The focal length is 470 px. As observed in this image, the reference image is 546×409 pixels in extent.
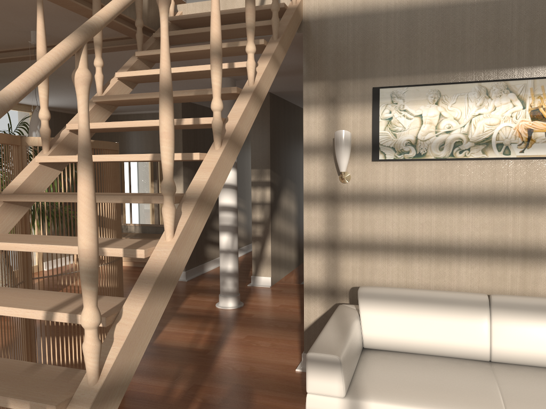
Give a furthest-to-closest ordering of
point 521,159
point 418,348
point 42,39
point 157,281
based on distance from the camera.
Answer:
point 521,159 > point 418,348 > point 42,39 > point 157,281

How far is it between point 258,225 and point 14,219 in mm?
3903

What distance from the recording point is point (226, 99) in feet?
8.39

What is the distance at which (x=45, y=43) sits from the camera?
7.53ft

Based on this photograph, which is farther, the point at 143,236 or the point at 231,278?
the point at 143,236

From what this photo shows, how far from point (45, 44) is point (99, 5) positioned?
0.53 metres

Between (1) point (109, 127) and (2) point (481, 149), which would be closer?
(1) point (109, 127)

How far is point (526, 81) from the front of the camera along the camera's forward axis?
9.39 ft

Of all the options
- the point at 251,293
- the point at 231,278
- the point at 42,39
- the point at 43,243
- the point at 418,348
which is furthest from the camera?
the point at 251,293

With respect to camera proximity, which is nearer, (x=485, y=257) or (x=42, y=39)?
(x=42, y=39)

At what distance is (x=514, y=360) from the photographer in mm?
2537

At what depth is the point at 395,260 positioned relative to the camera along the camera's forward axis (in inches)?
126

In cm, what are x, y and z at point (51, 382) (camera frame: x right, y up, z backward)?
(-64, -51, -136)

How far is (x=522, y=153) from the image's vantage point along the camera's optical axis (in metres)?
2.90

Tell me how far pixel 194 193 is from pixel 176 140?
4.50 meters

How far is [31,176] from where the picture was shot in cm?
222

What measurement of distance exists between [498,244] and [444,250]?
33 centimetres

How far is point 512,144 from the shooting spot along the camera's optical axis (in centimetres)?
291

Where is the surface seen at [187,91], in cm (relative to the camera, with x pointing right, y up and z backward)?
(-44, 58, -243)

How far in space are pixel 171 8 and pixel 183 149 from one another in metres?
2.87

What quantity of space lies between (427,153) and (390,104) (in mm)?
405

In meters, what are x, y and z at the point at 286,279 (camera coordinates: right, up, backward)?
(0.19, -1.05, -6.55)

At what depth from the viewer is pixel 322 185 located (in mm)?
3311
